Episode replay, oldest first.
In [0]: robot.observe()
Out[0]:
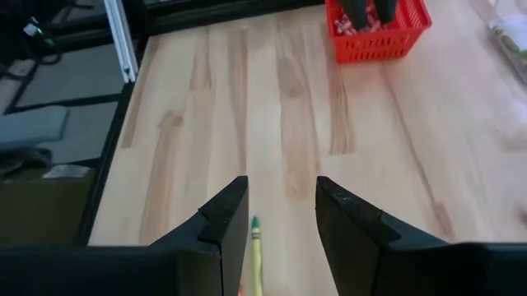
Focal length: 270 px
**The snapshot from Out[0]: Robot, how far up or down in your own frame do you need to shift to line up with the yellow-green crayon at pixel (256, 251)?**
down by 0.135 meters

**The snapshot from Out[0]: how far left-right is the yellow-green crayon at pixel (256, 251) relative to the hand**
left by 0.015 meters

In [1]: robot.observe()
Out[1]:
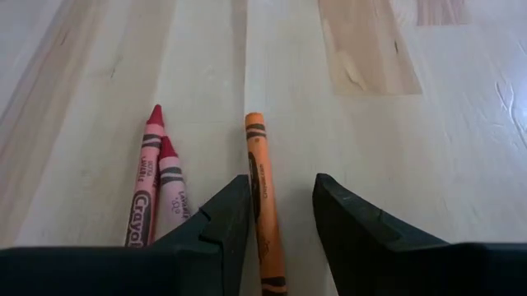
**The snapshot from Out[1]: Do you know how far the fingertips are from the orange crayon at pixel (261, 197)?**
0.022 meters

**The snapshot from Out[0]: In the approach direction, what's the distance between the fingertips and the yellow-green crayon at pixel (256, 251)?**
0.116 meters

